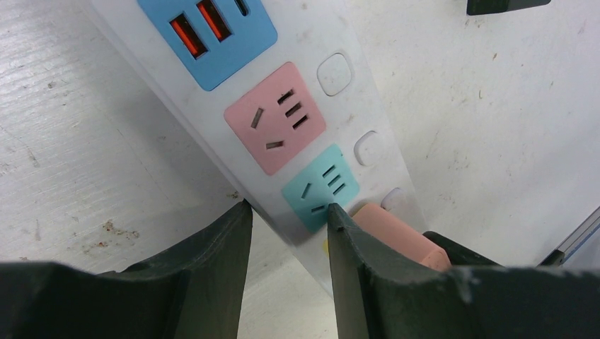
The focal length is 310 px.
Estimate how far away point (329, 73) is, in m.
0.124
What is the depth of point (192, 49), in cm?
9.8
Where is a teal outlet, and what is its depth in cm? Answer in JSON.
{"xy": [322, 187], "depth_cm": 14.2}
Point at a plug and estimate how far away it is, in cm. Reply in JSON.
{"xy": [392, 233], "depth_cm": 13.9}
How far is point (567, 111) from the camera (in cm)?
32.0
